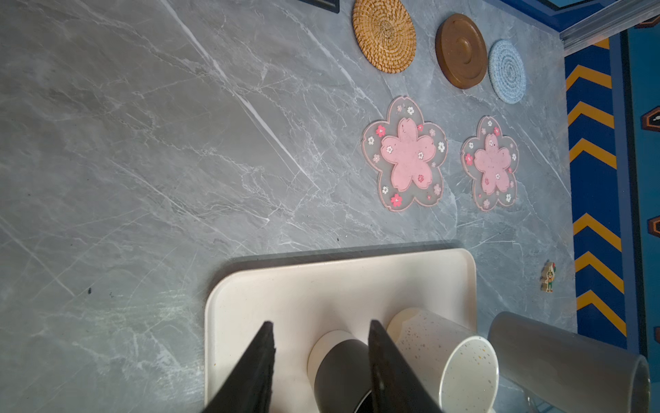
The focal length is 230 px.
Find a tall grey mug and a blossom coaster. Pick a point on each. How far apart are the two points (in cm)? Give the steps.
Tall grey mug: pixel (581, 373), depth ~ 23.5 cm
Blossom coaster: pixel (404, 144), depth ~ 33.0 cm
Difference across the image ~ 28.1 cm
Depth difference = 33.0 - 23.5 = 9.5 cm
Total distance = sqrt(difference across the image**2 + depth difference**2) = sqrt(28.1**2 + 9.5**2) = 29.7 cm
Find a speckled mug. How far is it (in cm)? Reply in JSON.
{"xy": [436, 360], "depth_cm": 22.8}
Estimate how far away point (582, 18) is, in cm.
52.2
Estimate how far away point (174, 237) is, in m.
0.222
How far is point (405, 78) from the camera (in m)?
0.339
